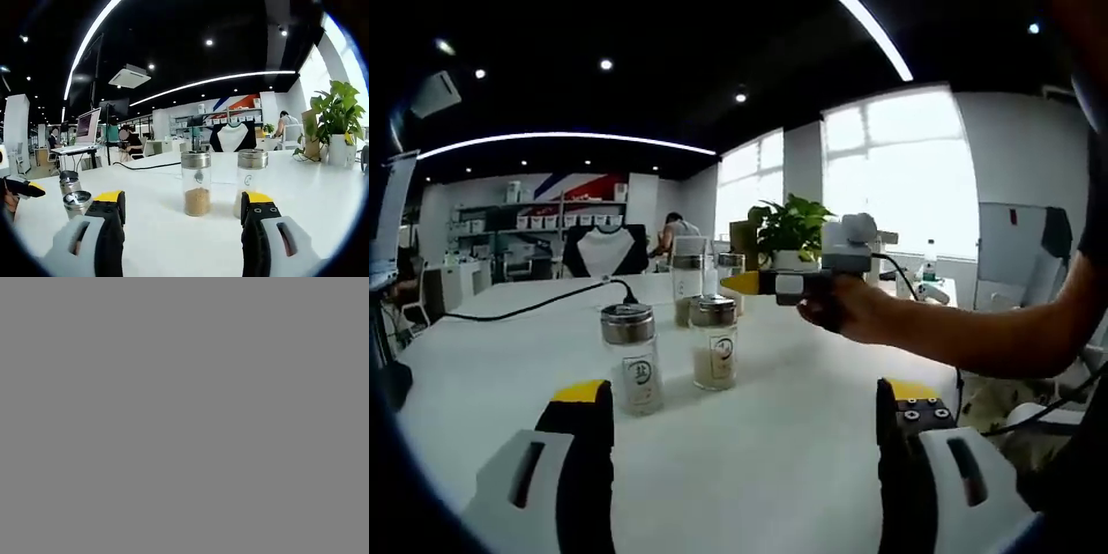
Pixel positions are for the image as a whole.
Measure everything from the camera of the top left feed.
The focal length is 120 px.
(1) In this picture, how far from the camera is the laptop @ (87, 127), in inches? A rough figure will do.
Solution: 24 inches.
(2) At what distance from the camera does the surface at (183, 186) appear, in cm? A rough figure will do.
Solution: 21 centimetres.
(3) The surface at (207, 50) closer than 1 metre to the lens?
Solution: No.
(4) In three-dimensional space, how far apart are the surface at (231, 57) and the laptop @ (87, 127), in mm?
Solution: 3456 millimetres.
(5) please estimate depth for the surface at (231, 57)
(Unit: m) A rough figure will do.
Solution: 2.54 metres.
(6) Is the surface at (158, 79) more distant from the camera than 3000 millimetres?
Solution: Yes.
